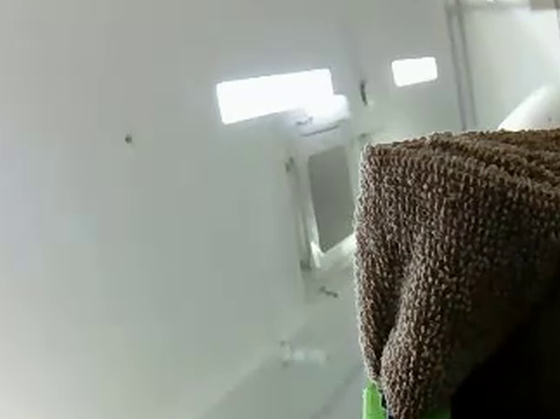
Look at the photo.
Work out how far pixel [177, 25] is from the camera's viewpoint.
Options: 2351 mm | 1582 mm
2351 mm
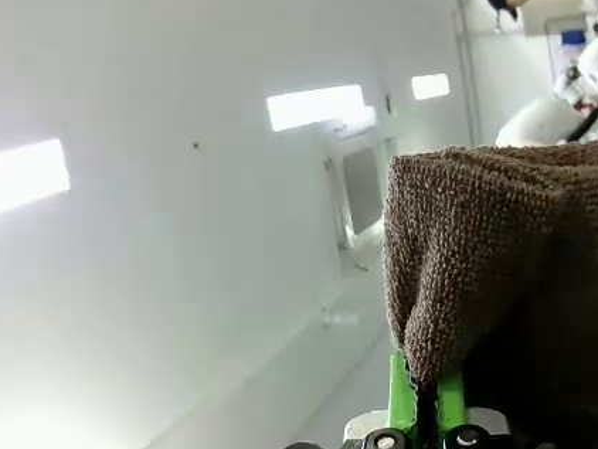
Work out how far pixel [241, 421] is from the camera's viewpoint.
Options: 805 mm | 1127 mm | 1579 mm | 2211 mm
2211 mm
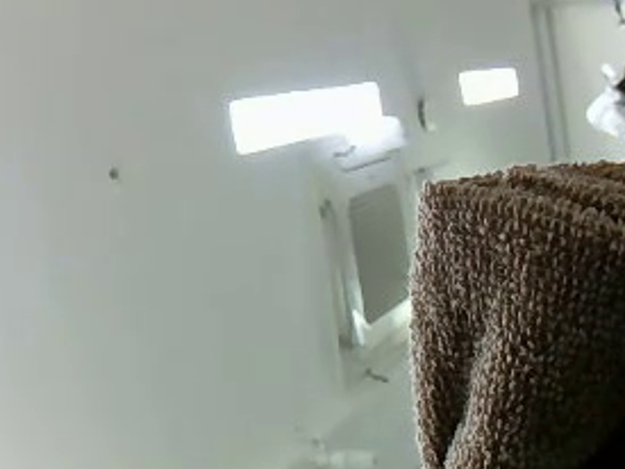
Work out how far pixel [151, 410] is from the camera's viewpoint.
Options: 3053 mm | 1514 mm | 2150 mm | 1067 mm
2150 mm
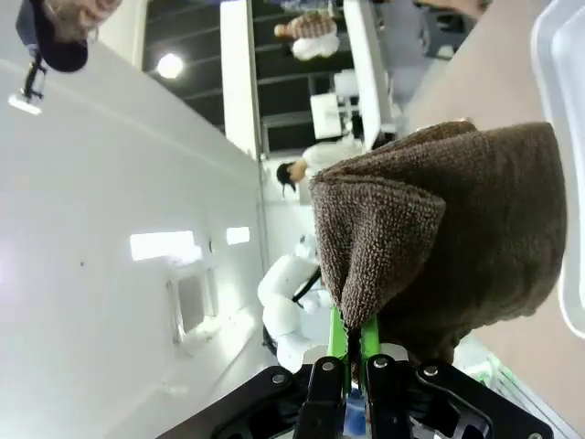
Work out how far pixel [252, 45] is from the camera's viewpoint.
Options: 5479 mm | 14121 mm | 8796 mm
5479 mm
